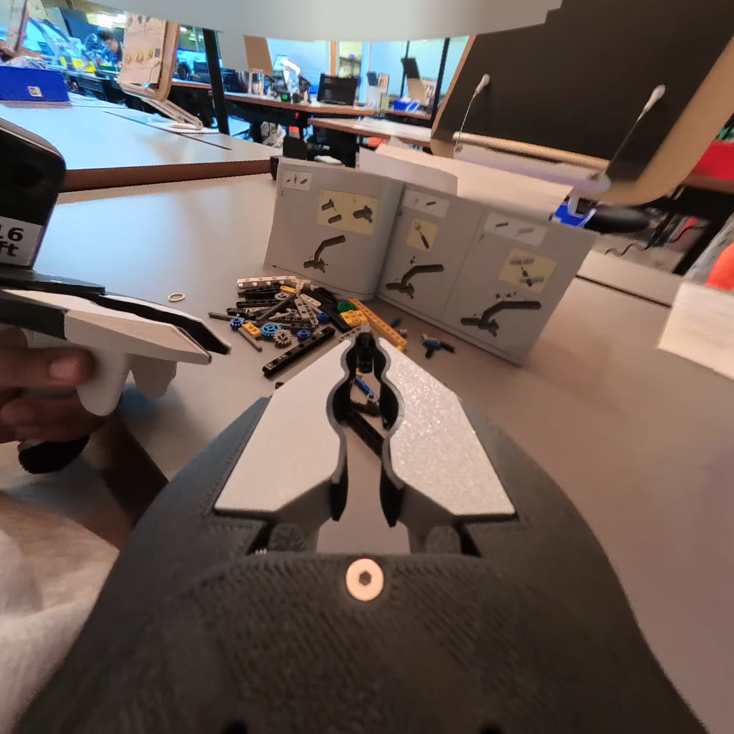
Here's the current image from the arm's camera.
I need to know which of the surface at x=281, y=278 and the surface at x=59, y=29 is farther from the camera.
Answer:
the surface at x=59, y=29
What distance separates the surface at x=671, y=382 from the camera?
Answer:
12.2 inches
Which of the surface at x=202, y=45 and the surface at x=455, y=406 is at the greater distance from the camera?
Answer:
the surface at x=202, y=45
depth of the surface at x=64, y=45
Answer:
153.7 inches
